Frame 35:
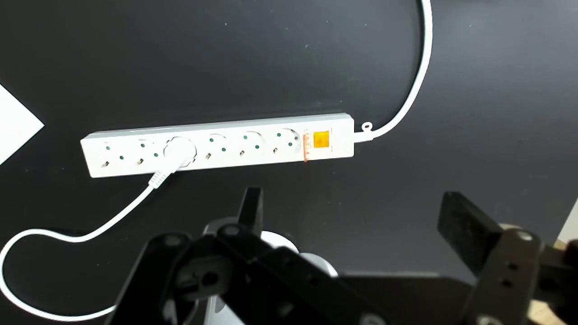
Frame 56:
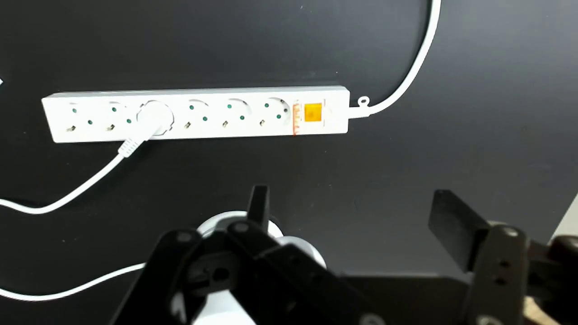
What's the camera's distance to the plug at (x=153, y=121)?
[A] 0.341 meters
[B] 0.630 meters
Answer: [A]
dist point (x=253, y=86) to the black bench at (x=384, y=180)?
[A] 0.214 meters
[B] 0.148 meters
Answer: [A]
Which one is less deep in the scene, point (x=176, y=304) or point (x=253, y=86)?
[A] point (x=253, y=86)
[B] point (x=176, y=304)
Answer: [B]
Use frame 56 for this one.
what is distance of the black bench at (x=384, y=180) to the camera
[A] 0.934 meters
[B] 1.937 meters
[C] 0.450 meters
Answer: [C]
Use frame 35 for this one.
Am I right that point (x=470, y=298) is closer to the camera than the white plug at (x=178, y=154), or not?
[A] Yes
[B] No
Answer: [A]
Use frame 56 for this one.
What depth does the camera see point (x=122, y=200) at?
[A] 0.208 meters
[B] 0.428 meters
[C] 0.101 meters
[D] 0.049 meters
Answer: [B]
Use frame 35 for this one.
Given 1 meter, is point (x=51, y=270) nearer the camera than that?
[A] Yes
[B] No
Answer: [A]
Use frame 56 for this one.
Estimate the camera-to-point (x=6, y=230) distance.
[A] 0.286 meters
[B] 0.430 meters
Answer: [B]
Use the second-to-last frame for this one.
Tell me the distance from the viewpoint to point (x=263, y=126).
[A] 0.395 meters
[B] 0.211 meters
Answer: [A]
